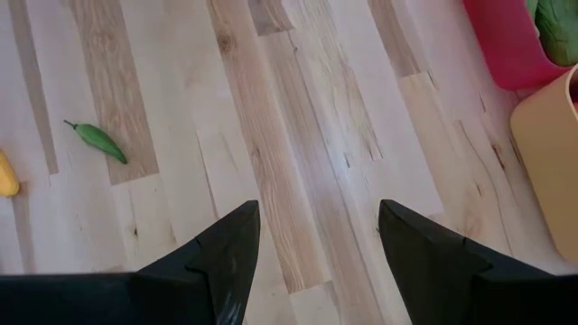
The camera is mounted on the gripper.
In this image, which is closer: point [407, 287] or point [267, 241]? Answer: point [407, 287]
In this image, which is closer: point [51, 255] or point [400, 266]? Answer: point [400, 266]
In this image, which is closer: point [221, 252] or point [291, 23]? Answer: point [221, 252]
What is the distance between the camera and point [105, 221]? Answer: 27.2 cm
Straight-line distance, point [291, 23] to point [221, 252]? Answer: 30.8 cm
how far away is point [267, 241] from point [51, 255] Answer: 19.6 cm
